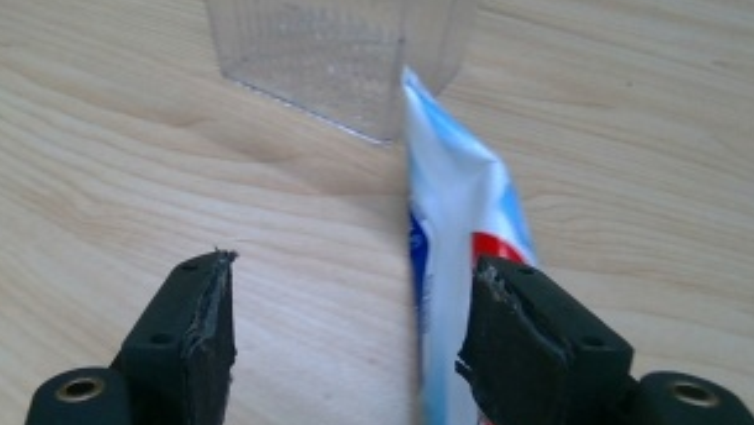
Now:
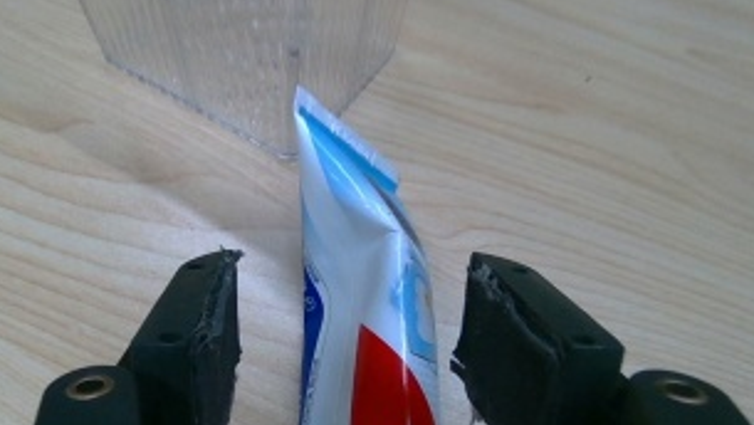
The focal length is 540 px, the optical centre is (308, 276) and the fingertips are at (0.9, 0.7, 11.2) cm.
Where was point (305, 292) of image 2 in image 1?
[410, 233]
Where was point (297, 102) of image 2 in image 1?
[405, 77]
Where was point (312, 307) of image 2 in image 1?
[418, 244]
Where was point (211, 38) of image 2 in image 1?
[314, 57]
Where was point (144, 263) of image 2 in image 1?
[268, 219]
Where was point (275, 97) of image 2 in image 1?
[368, 99]
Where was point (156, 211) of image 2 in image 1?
[275, 182]
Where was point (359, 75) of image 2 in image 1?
[437, 82]
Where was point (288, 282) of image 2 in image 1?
[393, 233]
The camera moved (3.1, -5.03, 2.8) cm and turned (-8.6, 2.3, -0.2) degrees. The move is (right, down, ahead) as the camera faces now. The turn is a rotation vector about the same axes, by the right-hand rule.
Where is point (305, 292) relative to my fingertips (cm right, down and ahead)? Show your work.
In image 1: (410, 233)
Lens distortion: small
Corrected for the turn = (410, 233) rotated by (8.6, -2.3, 0.2) degrees = (390, 151)
Shift in y = 151 − 292 = -141 px
Pixels from centre = 151 − 276 = -125 px
Depth = (focal length × move down − pixels from centre × move ahead) / shift = (540 × (-5.03) − (-125) × 2.8) / (-141) = (-2716.2 − (-350)) / (-141) = -2366.2 / (-141) = 16.8 cm
Right of the camera = (x − centre x) × depth / focal length = (305 − 308) × 16.8 / 540 = -0.1 cm
Down from the camera = (y − centre y) × depth / focal length = (292 − 276) × 16.8 / 540 = 0.5 cm
From the fingertips = (right, down, depth) − fingertips = (-0.1, 0.5, 16.8) − (0.9, 0.7, 11.2) = (-1.0, -0.2, 5.6) cm
Would closing now pinch that exact spot? no
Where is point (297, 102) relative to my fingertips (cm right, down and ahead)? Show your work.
In image 1: (405, 77)
Lens distortion: small
Corrected for the turn = (405, 77) rotated by (8.6, -2.3, 0.2) degrees = (390, -19)
Shift in y = -19 − 102 = -121 px
Pixels from centre = -19 − 276 = -295 px
Depth = (focal length × move down − pixels from centre × move ahead) / shift = (540 × (-5.03) − (-295) × 2.8) / (-121) = (-2716.2 − (-826)) / (-121) = -1890.2 / (-121) = 15.6 cm
Right of the camera = (x − centre x) × depth / focal length = (297 − 308) × 15.6 / 540 = -0.3 cm
Down from the camera = (y − centre y) × depth / focal length = (102 − 276) × 15.6 / 540 = -5.0 cm
From the fingertips = (right, down, depth) − fingertips = (-0.3, -5.0, 15.6) − (0.9, 0.7, 11.2) = (-1.2, -5.7, 4.4) cm
Would closing now pinch that exact spot? no
